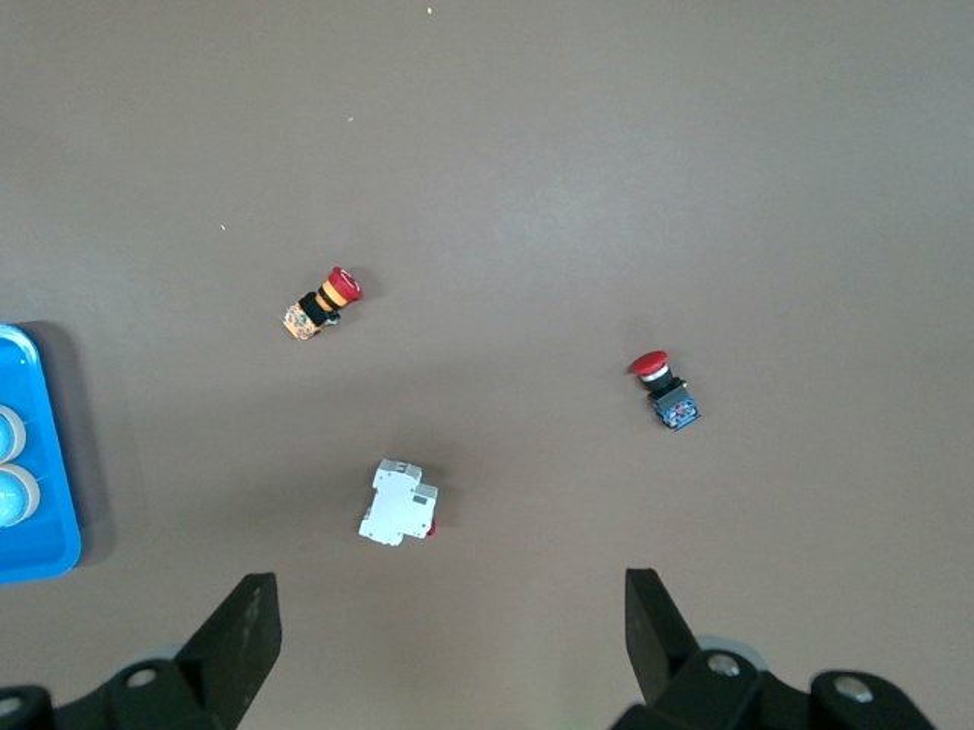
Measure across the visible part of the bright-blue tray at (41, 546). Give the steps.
Physical span ≈ 22.9 cm
Opposite edges: (40, 358), (40, 577)
Span in pixels = 577 - 358 = 219 px
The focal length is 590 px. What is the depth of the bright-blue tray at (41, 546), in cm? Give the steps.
Distance from the camera = focal length × physical span / span in pixels = 590 × 22.9 / 219 = 61.7 cm
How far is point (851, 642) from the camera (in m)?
0.661
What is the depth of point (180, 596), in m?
0.641
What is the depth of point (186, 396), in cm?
61.1
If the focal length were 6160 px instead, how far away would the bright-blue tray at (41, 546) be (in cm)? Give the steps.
Distance from the camera = focal length × physical span / span in pixels = 6160 × 22.9 / 219 = 644.1 cm
